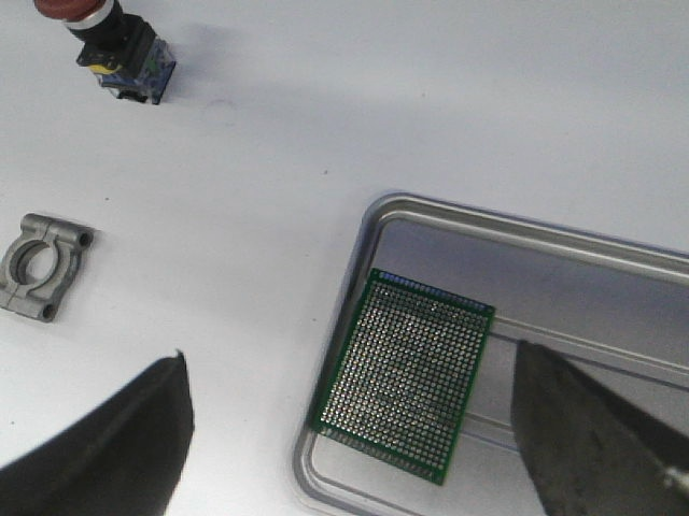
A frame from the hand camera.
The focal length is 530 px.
Give me the depth of the spot at pixel x=346, y=389. Answer in millimeters.
241

Tell me how far into the scene the spot at pixel x=487, y=223 sits, measured from the camera. Answer in millimeters.
257

Q: distance between the spot at pixel x=445, y=187 and the spot at pixel x=487, y=223? Answer in millimeters.
30

Work out how far the spot at pixel x=380, y=161 is from the spot at pixel x=152, y=31. Answer in millimeters.
148

I want to know how far the spot at pixel x=152, y=31 is from the camera. Answer in millimeters.
299

